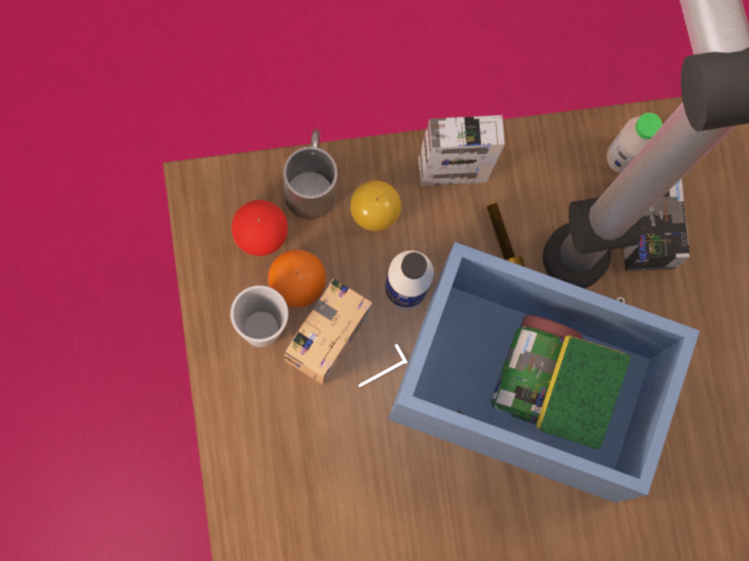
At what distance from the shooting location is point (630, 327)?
5.618 ft

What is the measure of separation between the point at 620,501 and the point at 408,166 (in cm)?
50.0

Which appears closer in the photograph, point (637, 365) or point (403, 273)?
point (403, 273)

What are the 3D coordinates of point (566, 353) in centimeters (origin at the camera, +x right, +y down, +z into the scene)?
(21.9, 8.3, 165.3)

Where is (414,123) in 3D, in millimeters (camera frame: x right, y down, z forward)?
(77, -304, 2809)

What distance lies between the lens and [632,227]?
164.5 centimetres

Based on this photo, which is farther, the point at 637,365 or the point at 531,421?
the point at 637,365

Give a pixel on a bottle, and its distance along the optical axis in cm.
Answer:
(408, 280), 171.1 cm

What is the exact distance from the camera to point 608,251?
71.85 inches

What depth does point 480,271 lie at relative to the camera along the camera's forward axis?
1708mm

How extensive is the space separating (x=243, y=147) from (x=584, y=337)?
1.129m

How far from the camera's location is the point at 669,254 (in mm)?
1788

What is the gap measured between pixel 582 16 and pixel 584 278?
1188 millimetres

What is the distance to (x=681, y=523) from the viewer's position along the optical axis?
5.887ft

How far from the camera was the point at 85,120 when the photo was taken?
2777 mm

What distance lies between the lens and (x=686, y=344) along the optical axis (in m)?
1.667

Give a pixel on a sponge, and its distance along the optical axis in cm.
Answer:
(583, 392), 165.6 cm

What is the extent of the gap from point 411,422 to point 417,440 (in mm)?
57
